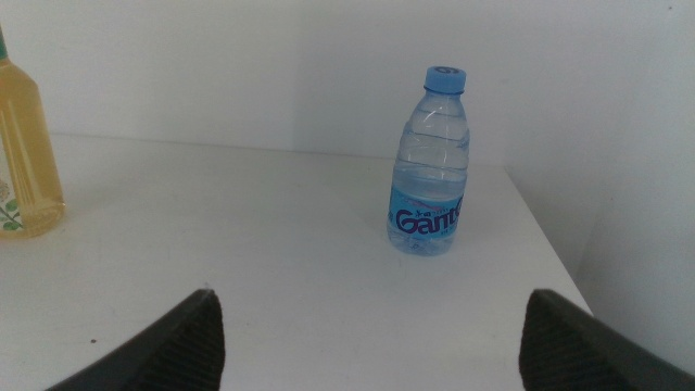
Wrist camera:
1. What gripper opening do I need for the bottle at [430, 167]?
The bottle at [430, 167]: about 5.9 centimeters.
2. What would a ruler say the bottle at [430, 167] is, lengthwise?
It comes to about 16.3 centimeters.
